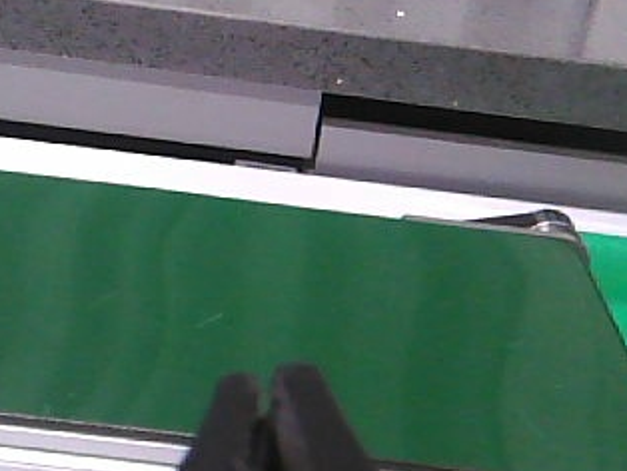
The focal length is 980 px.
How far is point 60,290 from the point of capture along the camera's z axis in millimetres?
335

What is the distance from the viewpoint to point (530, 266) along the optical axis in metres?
0.40

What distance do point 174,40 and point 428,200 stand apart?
0.587 feet

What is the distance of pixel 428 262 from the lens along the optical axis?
15.33 inches

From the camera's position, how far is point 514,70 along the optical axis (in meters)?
0.56

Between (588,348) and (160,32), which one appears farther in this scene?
(160,32)

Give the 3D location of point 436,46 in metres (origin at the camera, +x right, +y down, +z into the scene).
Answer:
(0.069, -0.107, 0.556)

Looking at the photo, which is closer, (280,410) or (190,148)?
(280,410)

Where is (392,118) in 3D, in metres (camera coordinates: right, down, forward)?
(0.049, -0.072, 0.609)

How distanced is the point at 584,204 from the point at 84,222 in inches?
14.06

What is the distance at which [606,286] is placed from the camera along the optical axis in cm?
50.9

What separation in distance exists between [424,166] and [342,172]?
0.05 metres

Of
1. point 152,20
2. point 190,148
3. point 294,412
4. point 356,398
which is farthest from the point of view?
point 190,148

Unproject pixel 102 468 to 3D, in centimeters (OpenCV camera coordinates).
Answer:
(-6.0, 6.6, 28.2)

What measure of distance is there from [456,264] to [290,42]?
0.702ft

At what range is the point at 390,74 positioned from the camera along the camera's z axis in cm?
56.4

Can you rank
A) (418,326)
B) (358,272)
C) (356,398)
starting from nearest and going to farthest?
1. (356,398)
2. (418,326)
3. (358,272)

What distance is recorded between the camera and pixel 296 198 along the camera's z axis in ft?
1.88

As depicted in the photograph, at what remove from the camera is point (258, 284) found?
14.07 inches

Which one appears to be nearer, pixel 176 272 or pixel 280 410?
pixel 280 410

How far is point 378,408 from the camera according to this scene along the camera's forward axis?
30.7cm

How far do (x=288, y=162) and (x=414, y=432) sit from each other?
332mm
